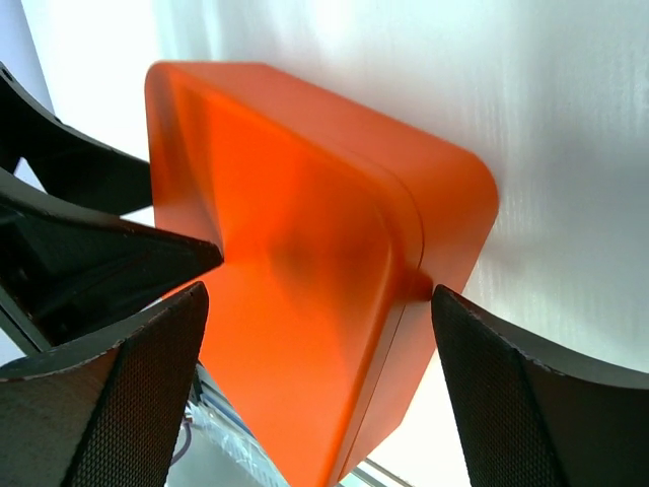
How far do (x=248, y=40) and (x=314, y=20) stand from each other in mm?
60

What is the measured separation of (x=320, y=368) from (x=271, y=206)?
67 mm

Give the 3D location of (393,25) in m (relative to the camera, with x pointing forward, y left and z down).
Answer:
(0.164, -0.028, -0.090)

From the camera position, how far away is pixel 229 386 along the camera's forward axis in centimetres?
23.3

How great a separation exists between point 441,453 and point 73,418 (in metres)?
0.20

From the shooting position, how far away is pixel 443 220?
12.7 cm

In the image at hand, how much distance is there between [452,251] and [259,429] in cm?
14.8

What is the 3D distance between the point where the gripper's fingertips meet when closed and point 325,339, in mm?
19

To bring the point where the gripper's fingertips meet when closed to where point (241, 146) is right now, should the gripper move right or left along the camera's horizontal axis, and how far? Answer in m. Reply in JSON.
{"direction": "left", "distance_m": 0.031}

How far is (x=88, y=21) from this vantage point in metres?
0.43

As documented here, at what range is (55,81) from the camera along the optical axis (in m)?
0.60

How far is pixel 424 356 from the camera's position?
0.600 ft

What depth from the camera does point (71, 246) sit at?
156mm

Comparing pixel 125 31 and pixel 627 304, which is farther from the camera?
pixel 125 31

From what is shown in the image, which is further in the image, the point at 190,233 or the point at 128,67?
the point at 128,67

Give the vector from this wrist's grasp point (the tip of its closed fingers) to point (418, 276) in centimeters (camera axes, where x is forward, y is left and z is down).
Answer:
(-2.0, -3.3, -0.7)

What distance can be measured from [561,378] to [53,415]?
8.4cm

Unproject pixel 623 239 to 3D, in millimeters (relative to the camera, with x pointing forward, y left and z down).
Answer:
(126, -95, -1)

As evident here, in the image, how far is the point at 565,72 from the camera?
0.12 m

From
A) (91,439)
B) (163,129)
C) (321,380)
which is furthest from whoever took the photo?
(163,129)

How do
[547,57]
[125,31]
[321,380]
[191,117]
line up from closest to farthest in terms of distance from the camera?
[547,57], [321,380], [191,117], [125,31]

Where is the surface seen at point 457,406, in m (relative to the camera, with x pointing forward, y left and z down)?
(0.118, -0.039, 0.049)

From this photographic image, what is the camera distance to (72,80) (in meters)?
0.54

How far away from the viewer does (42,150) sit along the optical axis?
220mm

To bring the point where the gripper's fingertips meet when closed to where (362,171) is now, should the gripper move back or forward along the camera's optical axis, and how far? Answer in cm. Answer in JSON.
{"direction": "back", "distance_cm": 2.9}

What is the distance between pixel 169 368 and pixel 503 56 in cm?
14.8

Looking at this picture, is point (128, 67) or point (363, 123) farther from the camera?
point (128, 67)
